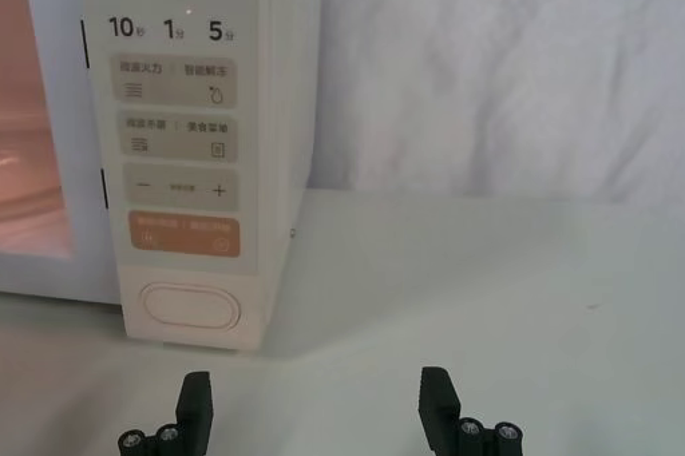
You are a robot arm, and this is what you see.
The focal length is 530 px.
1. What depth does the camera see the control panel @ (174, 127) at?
Approximately 24.7 cm.
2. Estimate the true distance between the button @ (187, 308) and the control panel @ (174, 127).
Best guess: 10.4 cm.
